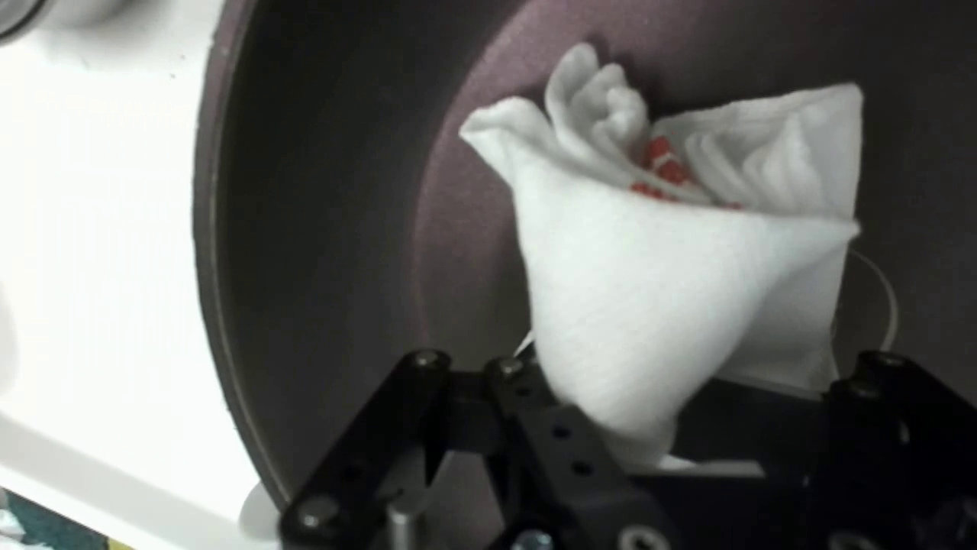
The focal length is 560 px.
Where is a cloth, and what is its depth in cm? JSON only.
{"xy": [634, 291], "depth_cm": 11.3}
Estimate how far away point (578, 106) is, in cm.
13.9
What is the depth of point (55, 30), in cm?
19.7
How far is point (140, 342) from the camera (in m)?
0.248
